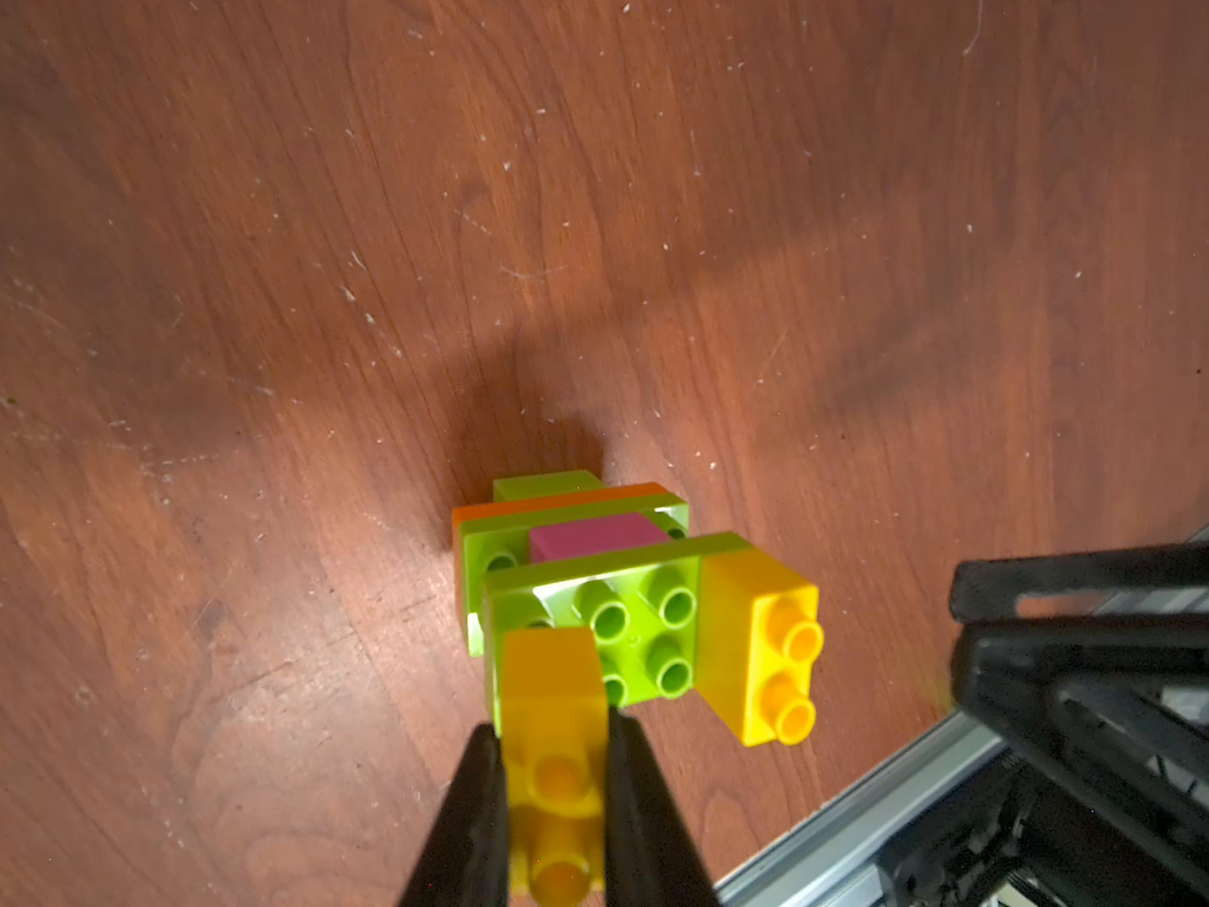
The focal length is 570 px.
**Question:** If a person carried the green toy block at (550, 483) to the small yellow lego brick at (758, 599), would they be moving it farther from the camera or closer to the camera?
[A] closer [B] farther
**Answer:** A

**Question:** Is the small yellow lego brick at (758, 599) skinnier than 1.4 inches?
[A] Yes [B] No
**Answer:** A

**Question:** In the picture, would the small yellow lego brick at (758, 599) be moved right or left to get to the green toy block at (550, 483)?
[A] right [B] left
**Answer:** B

